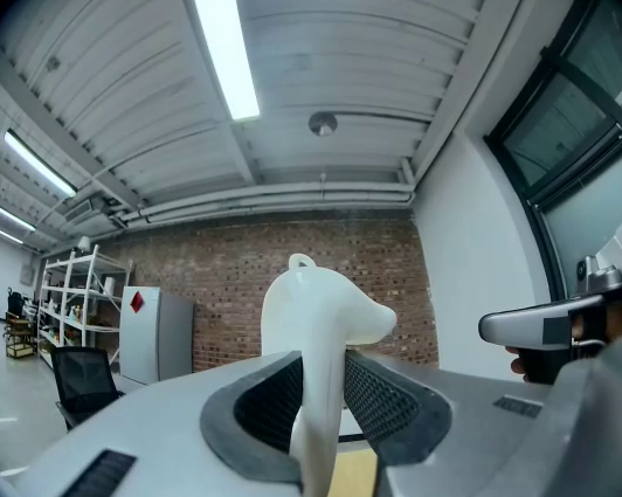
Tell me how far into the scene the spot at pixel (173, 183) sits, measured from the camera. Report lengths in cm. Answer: 190.1 centimetres
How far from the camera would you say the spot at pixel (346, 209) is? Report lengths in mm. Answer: 2058 millimetres
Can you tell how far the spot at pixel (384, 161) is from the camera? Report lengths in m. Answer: 1.801 metres
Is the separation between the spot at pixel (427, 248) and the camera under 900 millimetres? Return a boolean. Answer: false
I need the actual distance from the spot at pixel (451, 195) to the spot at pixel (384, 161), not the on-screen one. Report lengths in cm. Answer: 83.0 centimetres
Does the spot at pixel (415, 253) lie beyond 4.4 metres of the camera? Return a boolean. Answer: false
